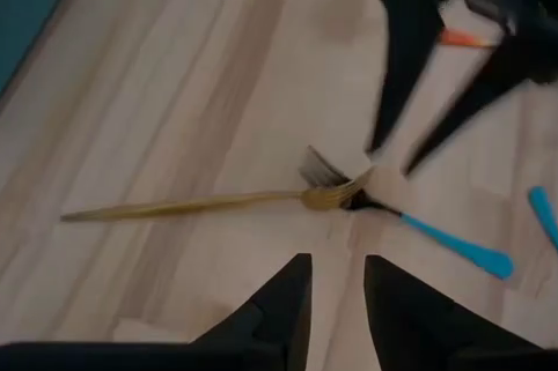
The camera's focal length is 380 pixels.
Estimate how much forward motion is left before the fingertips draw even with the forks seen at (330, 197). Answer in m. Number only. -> 0.176
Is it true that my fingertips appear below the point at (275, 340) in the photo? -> no
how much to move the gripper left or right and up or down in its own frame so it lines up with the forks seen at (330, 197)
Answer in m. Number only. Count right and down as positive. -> [0.005, 0.033]
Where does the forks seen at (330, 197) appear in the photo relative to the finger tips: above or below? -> above
